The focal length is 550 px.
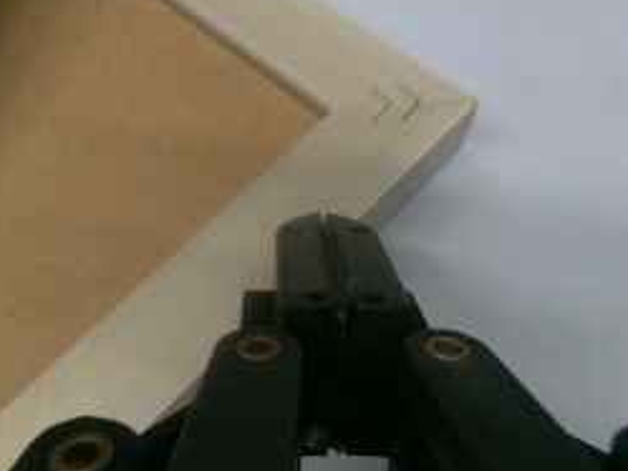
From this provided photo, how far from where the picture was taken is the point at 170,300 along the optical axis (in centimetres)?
11.6

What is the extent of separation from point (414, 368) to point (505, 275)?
0.215ft

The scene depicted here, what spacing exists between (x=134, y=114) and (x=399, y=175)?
0.282 feet

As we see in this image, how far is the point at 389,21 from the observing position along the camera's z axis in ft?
0.524

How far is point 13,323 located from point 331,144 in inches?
3.58

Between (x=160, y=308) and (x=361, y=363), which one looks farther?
(x=160, y=308)

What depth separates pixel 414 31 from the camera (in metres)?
0.157

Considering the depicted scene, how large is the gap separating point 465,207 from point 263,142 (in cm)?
5.4

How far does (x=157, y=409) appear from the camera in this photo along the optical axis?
0.100 m

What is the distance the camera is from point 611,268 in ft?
0.419

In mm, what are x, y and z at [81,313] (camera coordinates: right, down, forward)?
(-57, 19, 130)

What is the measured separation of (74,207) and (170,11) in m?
0.071

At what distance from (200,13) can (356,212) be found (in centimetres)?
9.1

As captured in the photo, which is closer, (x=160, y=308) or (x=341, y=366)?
(x=341, y=366)

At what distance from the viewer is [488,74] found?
0.494 ft

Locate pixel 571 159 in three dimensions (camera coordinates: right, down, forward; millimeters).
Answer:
(62, -18, 139)

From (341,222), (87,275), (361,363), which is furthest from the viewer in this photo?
(87,275)

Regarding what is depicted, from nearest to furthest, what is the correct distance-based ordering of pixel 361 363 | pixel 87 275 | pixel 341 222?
1. pixel 361 363
2. pixel 341 222
3. pixel 87 275

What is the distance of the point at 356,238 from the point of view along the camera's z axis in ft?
0.324

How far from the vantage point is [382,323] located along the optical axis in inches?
3.10

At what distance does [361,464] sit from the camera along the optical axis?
0.397 feet

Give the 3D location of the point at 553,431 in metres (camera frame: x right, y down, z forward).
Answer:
(0.025, 0.021, 0.060)
